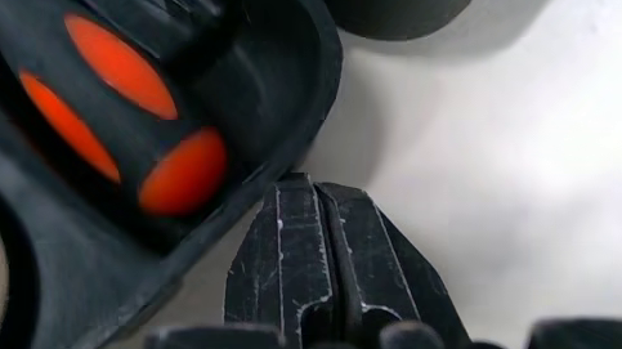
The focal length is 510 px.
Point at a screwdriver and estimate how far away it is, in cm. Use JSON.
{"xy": [107, 101], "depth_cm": 10.4}
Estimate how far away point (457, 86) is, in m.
0.126
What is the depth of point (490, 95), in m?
0.125
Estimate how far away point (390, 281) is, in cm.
7.0
